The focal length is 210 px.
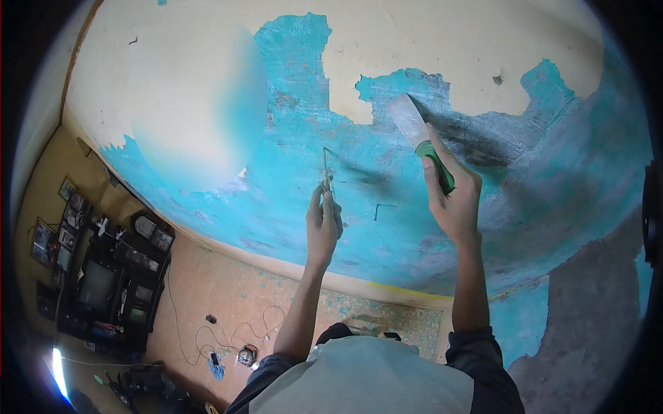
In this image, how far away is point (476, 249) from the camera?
26.1cm

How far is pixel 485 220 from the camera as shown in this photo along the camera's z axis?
0.44 meters

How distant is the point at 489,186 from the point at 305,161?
40.4cm

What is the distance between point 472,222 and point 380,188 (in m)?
0.25

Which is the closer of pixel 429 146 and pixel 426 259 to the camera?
pixel 429 146

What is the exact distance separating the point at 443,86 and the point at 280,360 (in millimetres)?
539

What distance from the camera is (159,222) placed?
2.33 m

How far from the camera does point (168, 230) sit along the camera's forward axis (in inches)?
90.33

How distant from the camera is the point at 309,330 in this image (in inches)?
15.20

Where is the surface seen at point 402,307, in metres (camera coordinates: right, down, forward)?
(0.694, 0.965, 1.961)

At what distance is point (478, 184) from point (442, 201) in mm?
58

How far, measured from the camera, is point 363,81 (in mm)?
258

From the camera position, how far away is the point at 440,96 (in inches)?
9.46

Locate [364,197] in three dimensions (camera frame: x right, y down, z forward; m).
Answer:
(0.073, -0.040, 0.525)

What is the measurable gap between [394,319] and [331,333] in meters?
1.29

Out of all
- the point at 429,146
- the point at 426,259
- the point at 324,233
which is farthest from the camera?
the point at 426,259

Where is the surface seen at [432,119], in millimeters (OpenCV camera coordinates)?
(150, -145, 279)

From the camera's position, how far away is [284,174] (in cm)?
53.0

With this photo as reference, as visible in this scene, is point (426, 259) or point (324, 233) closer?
point (324, 233)

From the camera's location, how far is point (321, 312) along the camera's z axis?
1.93 meters

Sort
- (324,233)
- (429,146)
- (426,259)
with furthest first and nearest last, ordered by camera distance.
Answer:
(426,259) > (324,233) > (429,146)

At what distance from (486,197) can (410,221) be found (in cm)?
23.0
